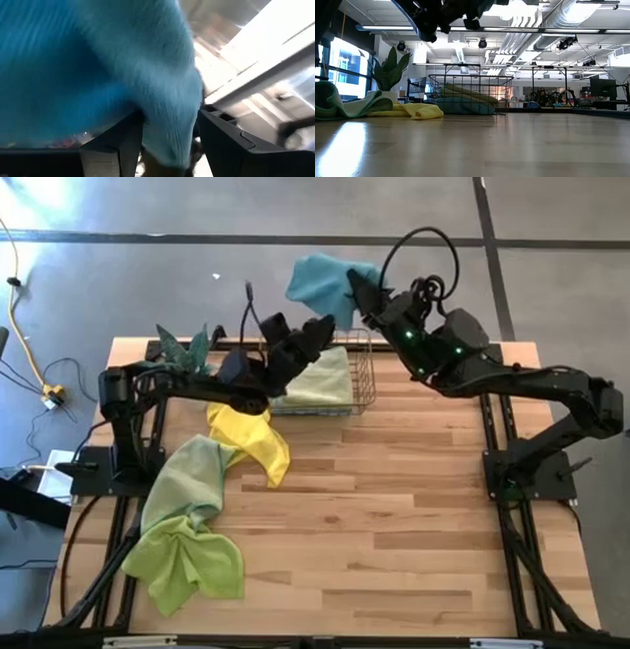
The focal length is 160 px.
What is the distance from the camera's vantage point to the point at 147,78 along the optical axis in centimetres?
8.5

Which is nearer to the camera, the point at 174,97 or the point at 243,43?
the point at 174,97

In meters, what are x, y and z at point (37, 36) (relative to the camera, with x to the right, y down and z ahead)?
(-0.059, -0.026, 0.077)

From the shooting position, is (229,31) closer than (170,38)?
No

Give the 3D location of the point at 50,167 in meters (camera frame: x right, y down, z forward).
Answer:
(-0.024, 0.017, 0.035)

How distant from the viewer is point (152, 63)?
0.290ft

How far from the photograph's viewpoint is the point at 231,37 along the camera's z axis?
1.684 m

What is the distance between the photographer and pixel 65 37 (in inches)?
3.18

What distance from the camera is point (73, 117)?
0.096m

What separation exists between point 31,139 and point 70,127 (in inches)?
0.93

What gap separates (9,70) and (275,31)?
176.0 centimetres

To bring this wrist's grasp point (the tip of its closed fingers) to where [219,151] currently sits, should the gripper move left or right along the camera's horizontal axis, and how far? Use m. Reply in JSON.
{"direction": "right", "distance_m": 0.019}

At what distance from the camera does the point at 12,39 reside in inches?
2.96

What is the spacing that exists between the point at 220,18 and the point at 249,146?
1.826m

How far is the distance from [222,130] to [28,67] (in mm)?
101

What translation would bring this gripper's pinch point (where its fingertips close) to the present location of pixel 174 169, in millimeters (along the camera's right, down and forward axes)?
(9, 78, 82)

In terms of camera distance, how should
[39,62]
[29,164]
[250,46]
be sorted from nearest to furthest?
[29,164]
[39,62]
[250,46]

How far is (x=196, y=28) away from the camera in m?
1.855

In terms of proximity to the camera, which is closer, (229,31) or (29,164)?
(29,164)

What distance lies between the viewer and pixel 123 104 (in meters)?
0.097

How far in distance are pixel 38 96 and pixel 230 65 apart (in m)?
2.045

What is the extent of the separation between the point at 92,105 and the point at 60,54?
1.32 inches

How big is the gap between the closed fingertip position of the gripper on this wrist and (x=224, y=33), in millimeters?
1842

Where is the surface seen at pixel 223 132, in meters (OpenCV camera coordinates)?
(0.030, 0.020, 0.073)

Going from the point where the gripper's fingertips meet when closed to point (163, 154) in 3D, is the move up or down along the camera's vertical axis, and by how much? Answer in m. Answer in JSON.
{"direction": "down", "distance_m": 0.021}

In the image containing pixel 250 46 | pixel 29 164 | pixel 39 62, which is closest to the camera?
pixel 29 164

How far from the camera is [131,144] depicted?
0.243 ft
